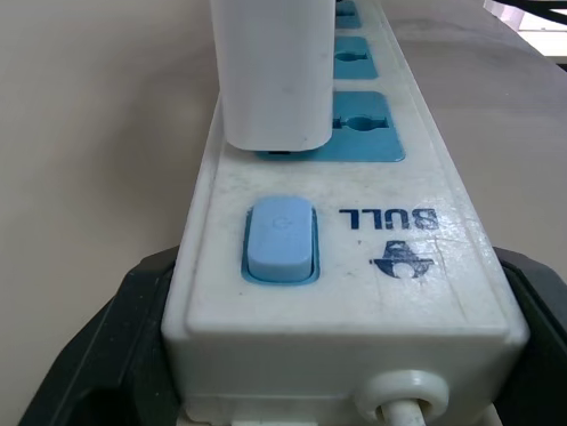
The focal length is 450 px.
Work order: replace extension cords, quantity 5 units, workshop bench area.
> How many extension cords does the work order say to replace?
5 units
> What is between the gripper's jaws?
The near end of a white power strip is between the black jaws.
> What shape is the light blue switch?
A rounded rectangle
> Report the depth value at the strip at x=373, y=279.
Close to 7.3 cm.
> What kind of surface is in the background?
It is a plain, smooth surface in a greyish-beige colour.
